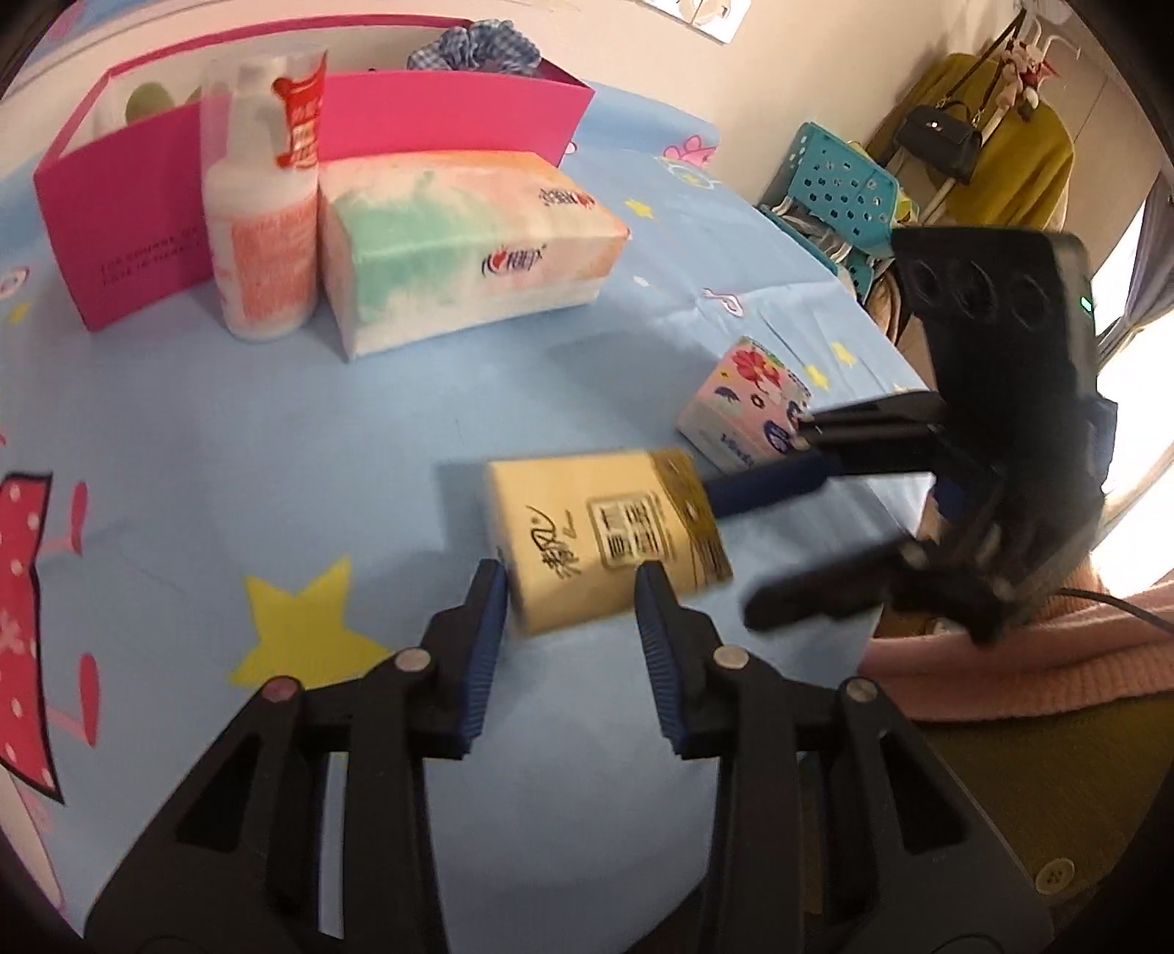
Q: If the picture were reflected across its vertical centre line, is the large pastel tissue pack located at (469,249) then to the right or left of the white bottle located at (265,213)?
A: left
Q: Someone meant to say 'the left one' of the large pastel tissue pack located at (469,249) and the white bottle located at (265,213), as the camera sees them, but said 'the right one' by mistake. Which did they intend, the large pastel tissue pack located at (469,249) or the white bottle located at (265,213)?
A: the white bottle
